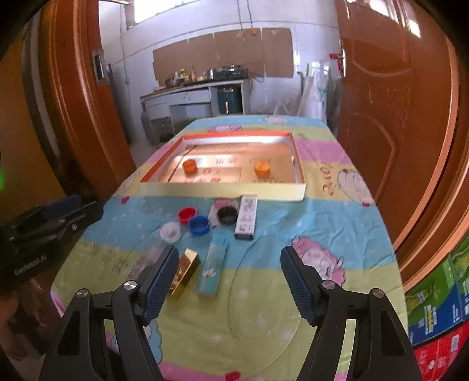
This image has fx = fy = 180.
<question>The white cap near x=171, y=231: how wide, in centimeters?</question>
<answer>3.3 centimeters</answer>
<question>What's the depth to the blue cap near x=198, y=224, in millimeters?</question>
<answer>257 millimeters</answer>
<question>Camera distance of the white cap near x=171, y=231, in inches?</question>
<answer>9.8 inches</answer>
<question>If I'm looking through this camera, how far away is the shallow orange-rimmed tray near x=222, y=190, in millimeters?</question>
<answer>291 millimeters</answer>
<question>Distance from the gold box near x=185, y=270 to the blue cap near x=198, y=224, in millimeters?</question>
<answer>81 millimeters</answer>
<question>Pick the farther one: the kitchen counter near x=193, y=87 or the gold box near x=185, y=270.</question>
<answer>the kitchen counter</answer>
